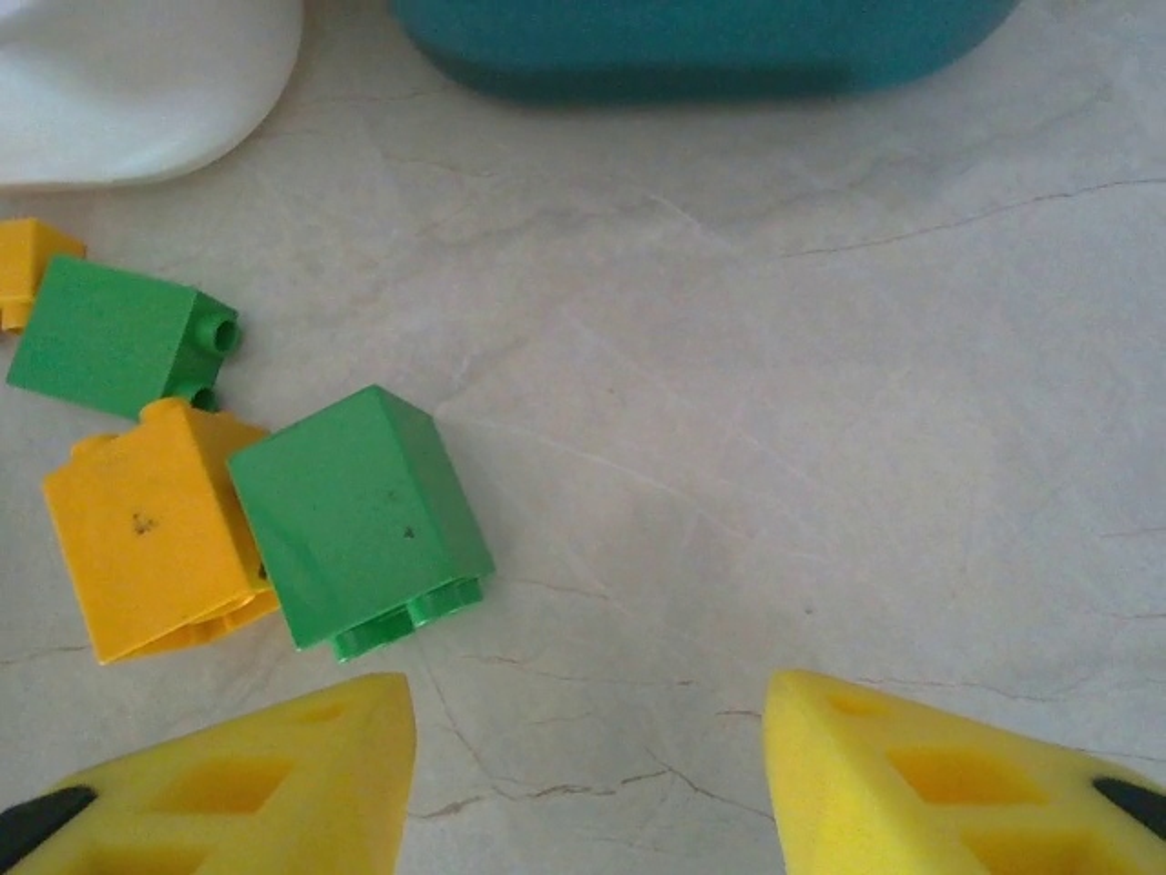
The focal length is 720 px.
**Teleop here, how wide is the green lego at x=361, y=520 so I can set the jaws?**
4.0 cm

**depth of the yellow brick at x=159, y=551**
12.9 cm

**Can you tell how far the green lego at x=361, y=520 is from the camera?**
12.6 cm

